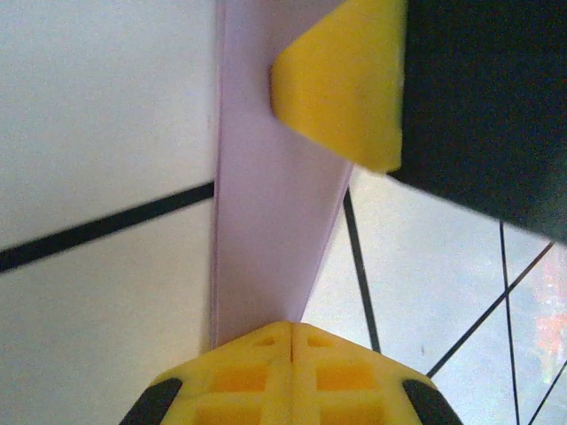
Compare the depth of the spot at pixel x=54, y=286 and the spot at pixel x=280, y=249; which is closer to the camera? The spot at pixel x=54, y=286
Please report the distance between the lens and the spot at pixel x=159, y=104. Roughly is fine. 7 cm
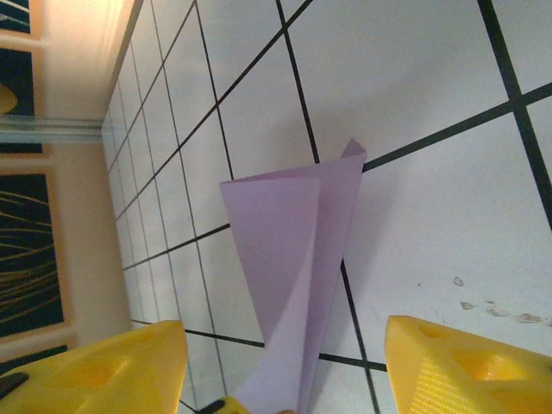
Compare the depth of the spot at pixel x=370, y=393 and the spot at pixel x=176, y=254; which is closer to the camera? The spot at pixel x=370, y=393
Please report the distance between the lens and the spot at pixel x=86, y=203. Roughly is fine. 73 cm
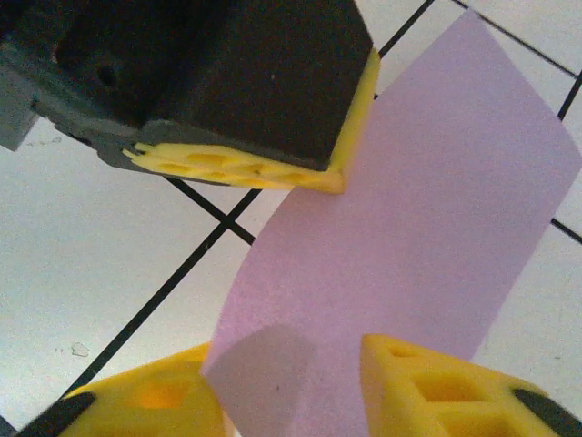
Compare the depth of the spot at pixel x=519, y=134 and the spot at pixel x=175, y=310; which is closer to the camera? The spot at pixel x=175, y=310
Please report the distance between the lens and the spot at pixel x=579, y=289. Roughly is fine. 16 cm
